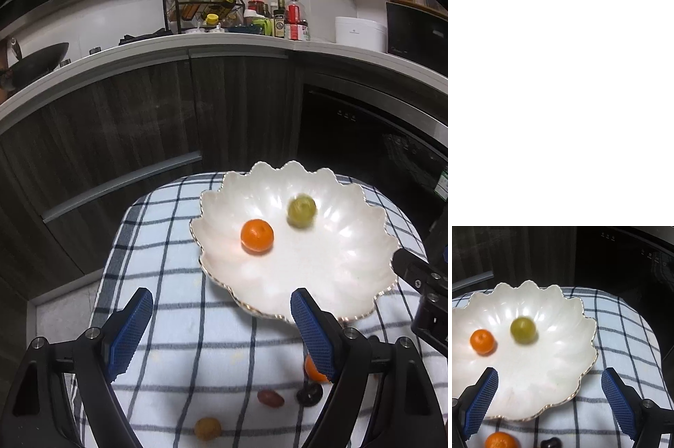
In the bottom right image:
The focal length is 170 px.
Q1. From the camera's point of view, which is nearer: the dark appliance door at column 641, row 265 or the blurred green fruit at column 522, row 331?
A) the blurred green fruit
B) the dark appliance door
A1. A

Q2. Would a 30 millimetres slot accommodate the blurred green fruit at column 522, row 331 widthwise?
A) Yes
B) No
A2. B

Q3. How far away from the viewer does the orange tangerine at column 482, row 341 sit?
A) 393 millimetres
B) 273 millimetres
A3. B

